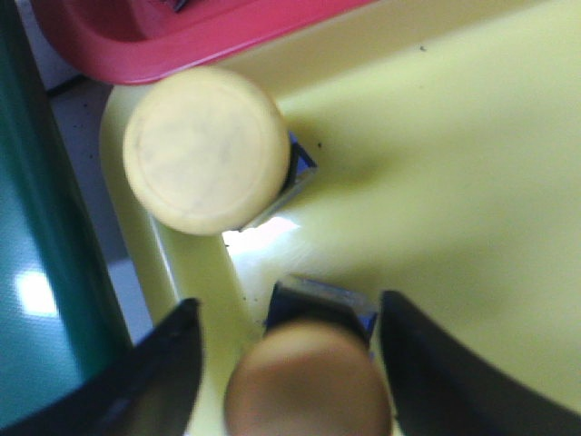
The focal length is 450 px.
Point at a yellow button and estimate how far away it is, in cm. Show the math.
Location: (206, 147)
Edge pixels: (147, 209), (263, 92)
Span in pixels = sqrt((263 - 147)**2 + (209 - 92)**2) = 165 px
Real span ~ 3.8 cm
Distance from the camera = focal length * real span / span in pixels = 450 * 3.8 / 165 = 10.4 cm
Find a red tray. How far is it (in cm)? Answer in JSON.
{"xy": [120, 41], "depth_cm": 15.1}
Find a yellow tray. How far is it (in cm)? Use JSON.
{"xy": [434, 111], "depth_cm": 17.0}
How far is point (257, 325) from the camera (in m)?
0.175
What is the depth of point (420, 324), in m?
0.094
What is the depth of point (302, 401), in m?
0.097
